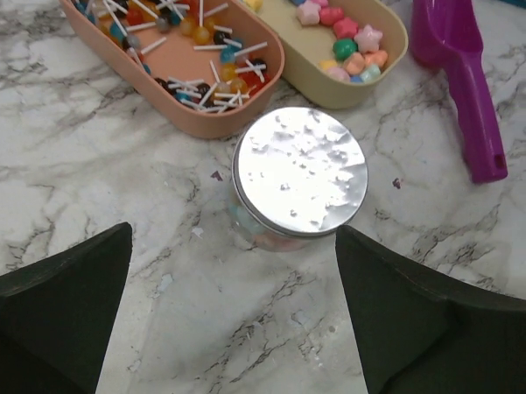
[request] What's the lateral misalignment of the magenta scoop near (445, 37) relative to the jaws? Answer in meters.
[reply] 0.198 m to the right
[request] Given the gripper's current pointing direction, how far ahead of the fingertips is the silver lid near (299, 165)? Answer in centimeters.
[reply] approx. 6.3 cm
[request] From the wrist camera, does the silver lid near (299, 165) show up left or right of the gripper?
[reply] right
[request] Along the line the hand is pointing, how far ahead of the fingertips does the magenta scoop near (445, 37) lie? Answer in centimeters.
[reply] approx. 24.4 cm
